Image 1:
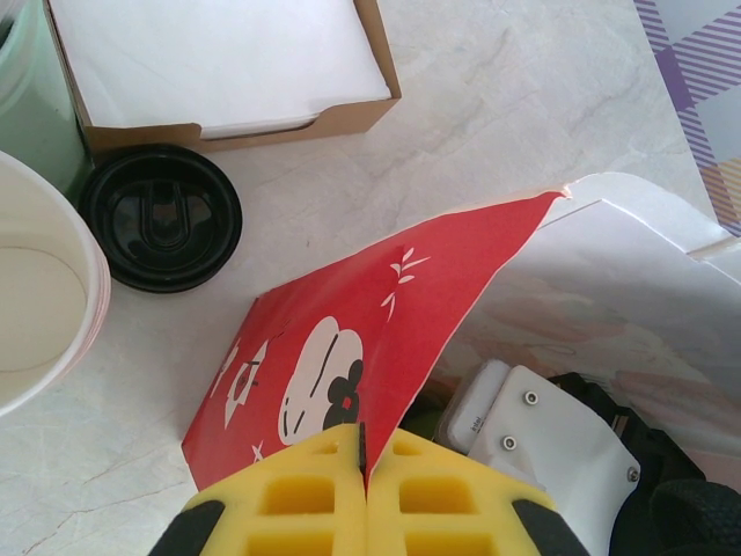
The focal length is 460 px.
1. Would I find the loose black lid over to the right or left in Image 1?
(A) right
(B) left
(B)
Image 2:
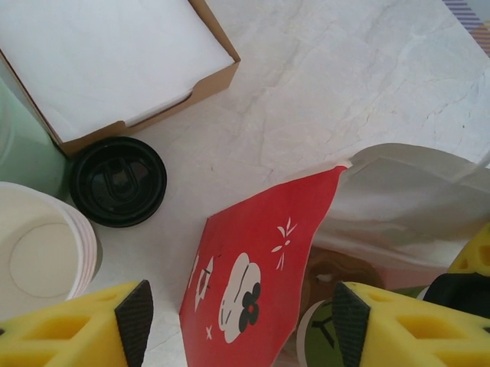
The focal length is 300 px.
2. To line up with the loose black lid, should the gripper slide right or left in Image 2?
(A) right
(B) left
(B)
